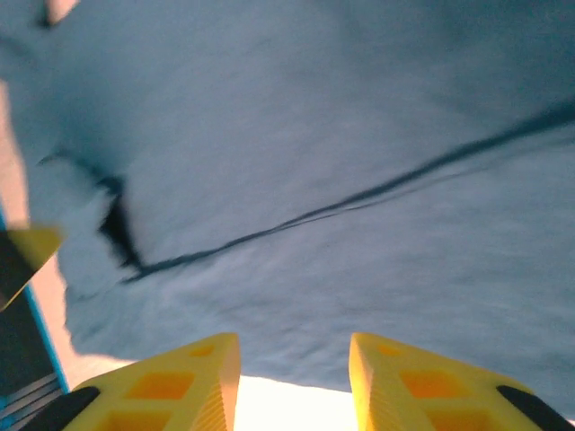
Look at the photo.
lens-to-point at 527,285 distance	14.8 centimeters.
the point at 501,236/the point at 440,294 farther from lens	The point at 440,294.
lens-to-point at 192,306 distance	30.5 centimeters.
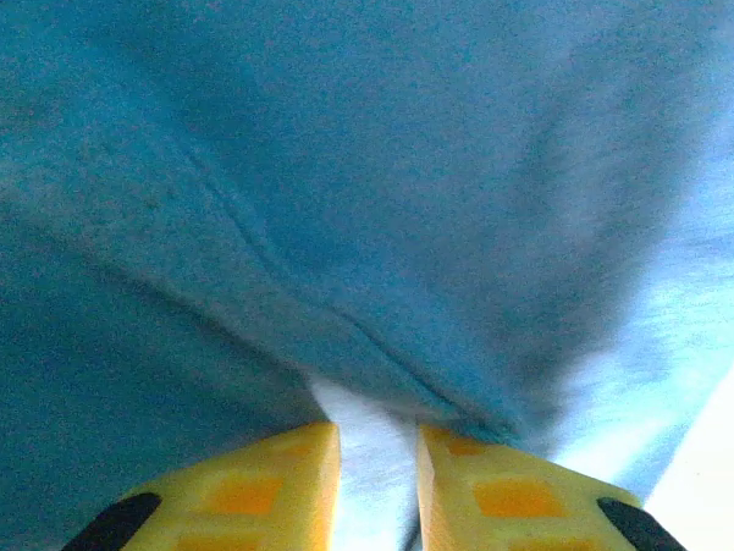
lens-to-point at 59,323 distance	6.5 centimeters.
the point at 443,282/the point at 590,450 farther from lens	The point at 590,450.
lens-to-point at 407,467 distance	10.4 centimeters.
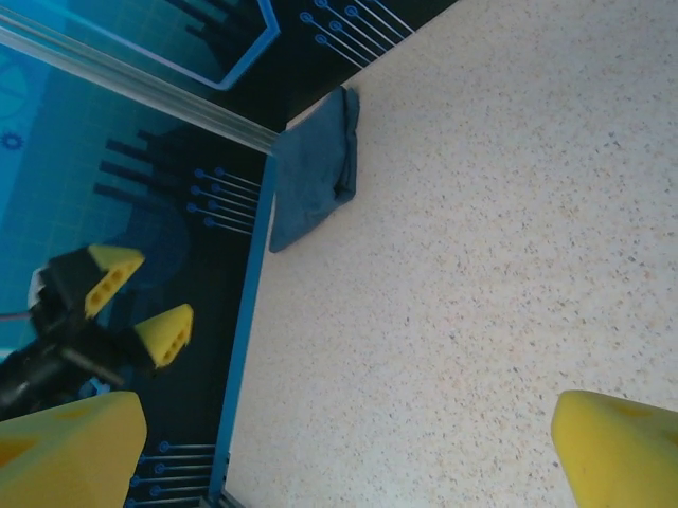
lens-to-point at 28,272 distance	65.3 centimeters.
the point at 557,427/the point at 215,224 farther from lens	The point at 215,224.
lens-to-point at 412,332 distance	45.0 centimeters.
